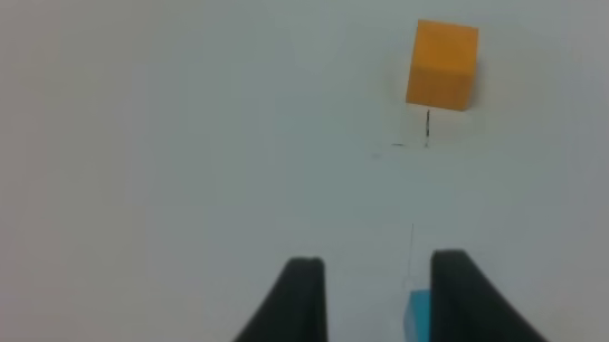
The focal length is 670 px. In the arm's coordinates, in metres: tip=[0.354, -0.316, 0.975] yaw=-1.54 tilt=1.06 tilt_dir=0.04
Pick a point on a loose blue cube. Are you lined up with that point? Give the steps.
Loose blue cube: pixel (416, 334)
Going straight down, the gripper lands: below the image
Error right in the image ≈ 0.027 m
Error up in the image ≈ 0.073 m
Image right, in the arm's axes = (cos(yaw), sin(yaw)) = (cos(-1.54), sin(-1.54)) = (0.031, -1.000)
Image up, in the arm's axes = (-sin(yaw), cos(yaw)) = (1.000, 0.031)
Move = error right · image right + error up · image up = 0.027 · (0.031, -1.000) + 0.073 · (1.000, 0.031) = (0.074, -0.025) m
Target = tip + move = (0.354, -0.316) + (0.074, -0.025) = (0.428, -0.341) m
Length of the move = √(0.074² + (-0.025)²) = 0.078 m
Lined up (within 0.02 m)? 0.078 ≥ 0.02, so no
